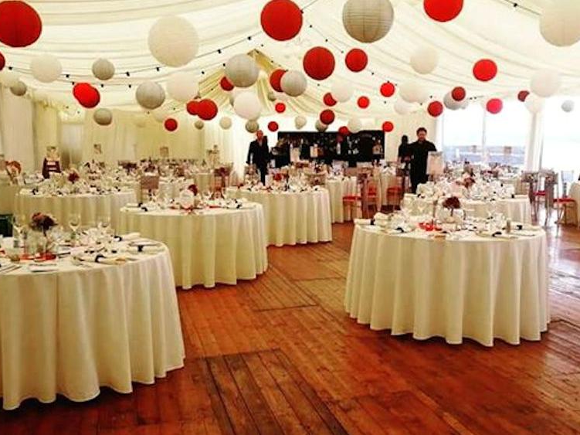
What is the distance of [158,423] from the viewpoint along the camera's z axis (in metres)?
3.42

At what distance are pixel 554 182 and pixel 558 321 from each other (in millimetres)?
6550

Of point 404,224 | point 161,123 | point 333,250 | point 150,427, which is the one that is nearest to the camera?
point 150,427

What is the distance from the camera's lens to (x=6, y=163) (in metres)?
10.3

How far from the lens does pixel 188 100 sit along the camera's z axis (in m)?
9.71

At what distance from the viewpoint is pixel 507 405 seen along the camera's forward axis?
3.63 meters

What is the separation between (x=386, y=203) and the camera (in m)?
13.9

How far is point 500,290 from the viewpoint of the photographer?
15.4 ft

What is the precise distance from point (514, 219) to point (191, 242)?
4694mm

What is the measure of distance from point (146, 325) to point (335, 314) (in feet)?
7.06

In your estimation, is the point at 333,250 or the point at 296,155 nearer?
the point at 333,250

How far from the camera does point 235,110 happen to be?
34.0ft

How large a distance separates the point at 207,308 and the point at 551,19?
3.97 metres

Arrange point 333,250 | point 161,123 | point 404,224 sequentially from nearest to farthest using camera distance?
point 404,224, point 333,250, point 161,123

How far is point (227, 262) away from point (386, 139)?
14433 mm

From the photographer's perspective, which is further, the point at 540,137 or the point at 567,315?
the point at 540,137

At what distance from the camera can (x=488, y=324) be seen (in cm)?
461

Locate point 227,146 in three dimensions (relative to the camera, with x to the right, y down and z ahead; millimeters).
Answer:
(-2224, -2533, 21650)

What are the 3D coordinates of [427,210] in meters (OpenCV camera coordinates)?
(1.54, -0.08, 6.73)

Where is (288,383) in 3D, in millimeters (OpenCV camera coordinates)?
(-9, 1092, 3978)

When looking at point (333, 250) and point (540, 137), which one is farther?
point (540, 137)

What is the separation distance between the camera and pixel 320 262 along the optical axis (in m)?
7.97

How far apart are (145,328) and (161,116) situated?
45.8ft
